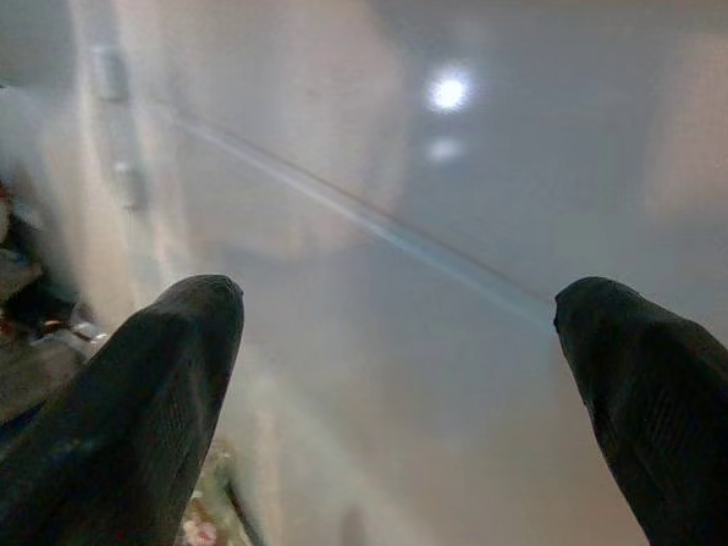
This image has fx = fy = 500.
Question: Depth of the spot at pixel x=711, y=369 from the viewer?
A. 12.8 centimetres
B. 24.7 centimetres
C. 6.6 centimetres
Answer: C

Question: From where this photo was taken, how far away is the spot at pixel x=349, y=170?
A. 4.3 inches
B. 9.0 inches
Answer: B

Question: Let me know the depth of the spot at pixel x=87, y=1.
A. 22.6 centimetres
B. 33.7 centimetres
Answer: B

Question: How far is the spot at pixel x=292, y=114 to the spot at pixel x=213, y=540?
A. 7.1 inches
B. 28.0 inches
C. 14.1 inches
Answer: C

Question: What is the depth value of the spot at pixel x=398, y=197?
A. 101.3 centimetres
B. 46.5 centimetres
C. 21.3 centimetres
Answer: C

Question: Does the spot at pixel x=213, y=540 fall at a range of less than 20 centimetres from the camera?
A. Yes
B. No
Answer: B

